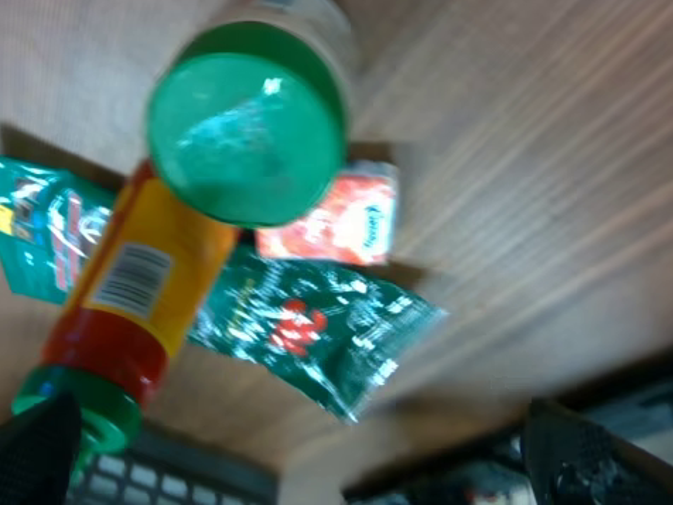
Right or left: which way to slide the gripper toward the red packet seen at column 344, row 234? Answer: right
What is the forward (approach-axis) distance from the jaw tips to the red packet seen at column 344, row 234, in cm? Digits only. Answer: 15.4
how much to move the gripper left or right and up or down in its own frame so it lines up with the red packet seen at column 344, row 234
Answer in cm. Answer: 2.2 right / 2.3 down
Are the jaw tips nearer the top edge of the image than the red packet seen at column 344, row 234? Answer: no
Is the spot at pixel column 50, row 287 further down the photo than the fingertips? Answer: no
